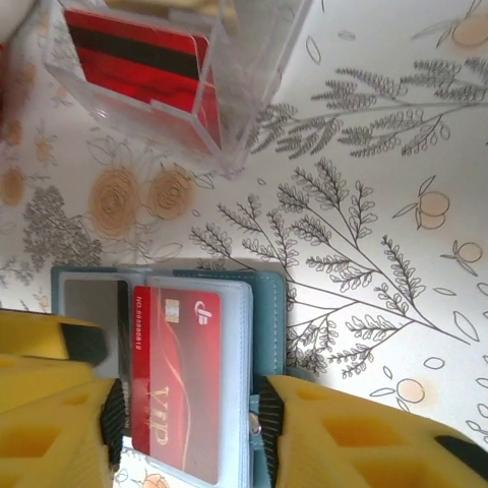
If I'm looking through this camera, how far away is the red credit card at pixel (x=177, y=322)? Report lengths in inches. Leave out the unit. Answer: 7.4
